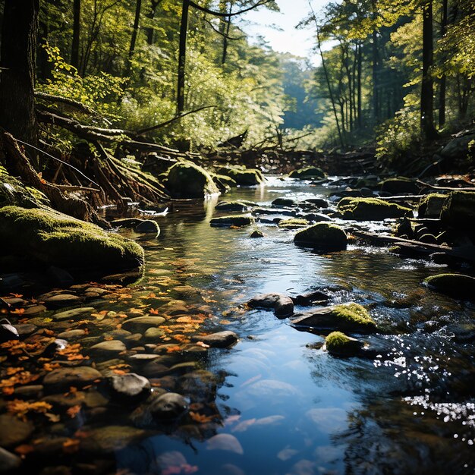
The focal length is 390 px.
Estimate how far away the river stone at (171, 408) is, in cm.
259.0
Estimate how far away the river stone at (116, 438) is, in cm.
231.3
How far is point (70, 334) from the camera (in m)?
3.60
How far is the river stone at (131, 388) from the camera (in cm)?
274.7
